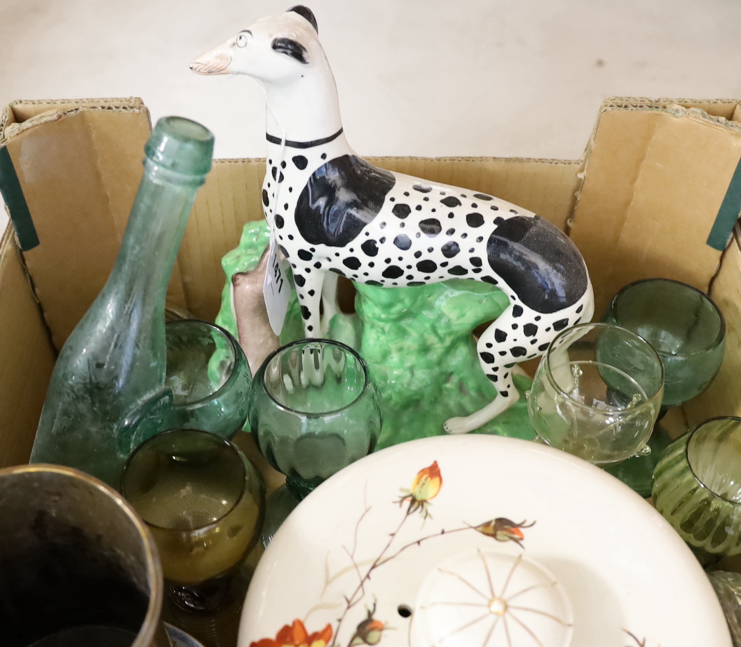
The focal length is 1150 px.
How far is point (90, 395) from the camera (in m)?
0.574
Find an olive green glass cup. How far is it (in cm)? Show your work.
Position in the image: (195, 510)
Edge pixels: (179, 429), (216, 607)
Size in pixels = √((216 − 179)² + (607 − 429)²) = 182 px
Physical size ≈ 9.0 cm
Depth = focal length × physical size ÷ size in pixels = 1150 × 9.0 ÷ 182 = 56.9 cm
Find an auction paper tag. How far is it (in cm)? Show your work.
Position in the image: (276, 288)
Edge pixels: (272, 232), (277, 334)
Size in pixels = √((277 − 272)² + (334 − 232)²) = 102 px
Physical size ≈ 5.9 cm
Depth = focal length × physical size ÷ size in pixels = 1150 × 5.9 ÷ 102 = 66.5 cm
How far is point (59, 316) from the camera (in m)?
0.740
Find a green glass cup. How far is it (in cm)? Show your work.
Position in the image: (676, 350)
Edge pixels: (650, 495), (678, 281)
Size in pixels = √((678 − 650)² + (495 − 281)²) = 216 px
Physical size ≈ 13.5 cm
Depth = focal length × physical size ÷ size in pixels = 1150 × 13.5 ÷ 216 = 71.9 cm
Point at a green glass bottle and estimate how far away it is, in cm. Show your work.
Position in the image: (125, 322)
Edge pixels: (78, 467), (187, 120)
Size in pixels = √((187 − 78)² + (467 − 120)²) = 364 px
Physical size ≈ 18.0 cm
Depth = focal length × physical size ÷ size in pixels = 1150 × 18.0 ÷ 364 = 56.9 cm
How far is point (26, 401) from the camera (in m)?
0.686
